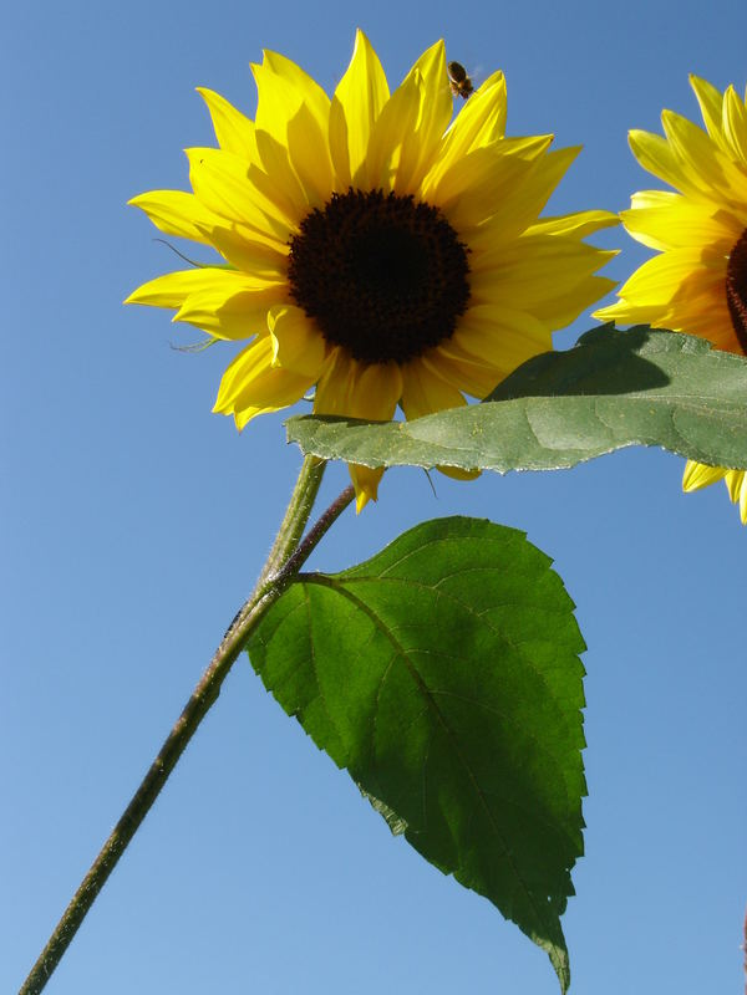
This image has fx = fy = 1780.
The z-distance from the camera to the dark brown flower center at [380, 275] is 57.9 centimetres.
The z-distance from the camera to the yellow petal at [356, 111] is 54.4 centimetres.
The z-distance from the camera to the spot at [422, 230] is 57.2 centimetres.
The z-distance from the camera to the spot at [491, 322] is 55.9 centimetres.
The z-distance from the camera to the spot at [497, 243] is 56.0 centimetres.
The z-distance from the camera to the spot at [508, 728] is 52.5 centimetres.
